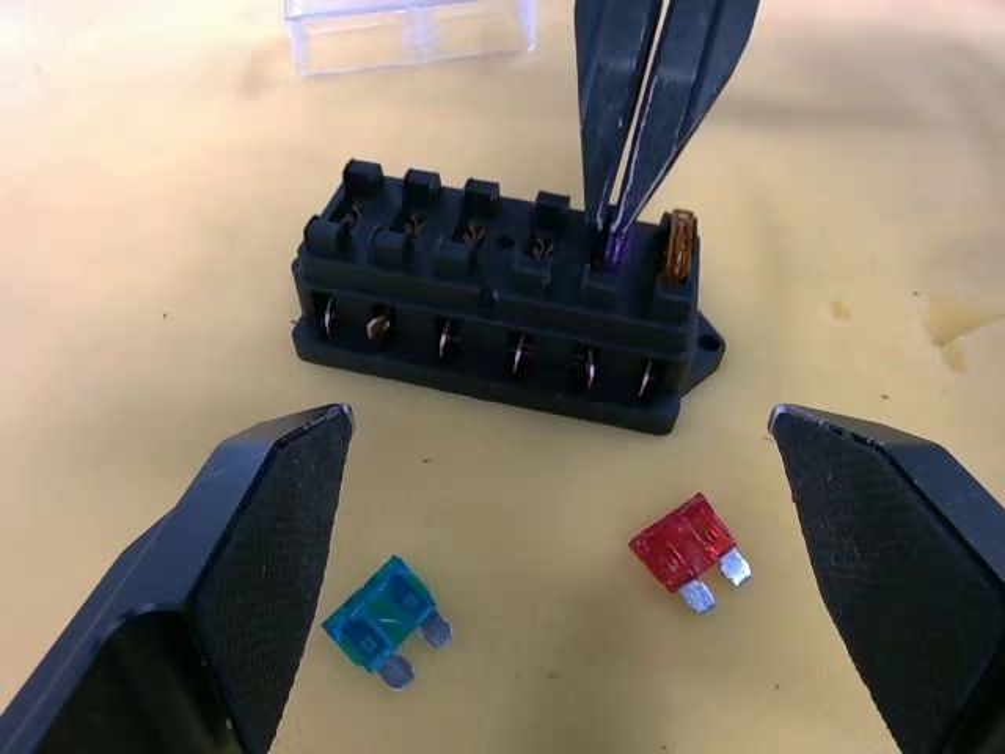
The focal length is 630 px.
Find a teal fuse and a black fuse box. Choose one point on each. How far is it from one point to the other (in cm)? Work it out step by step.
Teal fuse: at (393, 605), depth ~ 12.1 cm
Black fuse box: at (468, 291), depth ~ 13.9 cm
Gap in the image plane ~ 6.5 cm
Depth gap = 13.9 - 12.1 = 1.8 cm
Distance = sqrt(gap in the image plane**2 + depth gap**2) = sqrt(6.5**2 + 1.8**2) = 6.7 cm
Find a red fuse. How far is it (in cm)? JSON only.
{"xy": [688, 541], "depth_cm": 12.6}
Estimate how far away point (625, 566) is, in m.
0.13
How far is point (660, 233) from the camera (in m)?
0.14
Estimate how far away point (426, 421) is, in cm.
15.2
